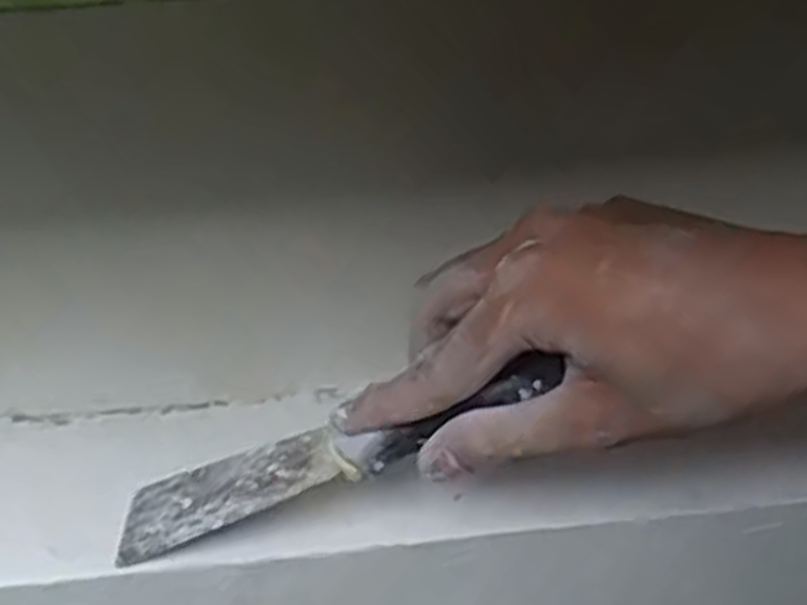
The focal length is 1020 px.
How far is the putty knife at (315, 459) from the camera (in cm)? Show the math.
Opposite edges: (122, 533), (565, 362)
Physical span parallel to the image plane ≈ 16.1 cm
Apparent span = sqrt((565 - 122)^2 + (533 - 362)^2) = 475 px
Distance = focal length * physical span / apparent span = 1020 * 16.1 / 475 = 34.6 cm
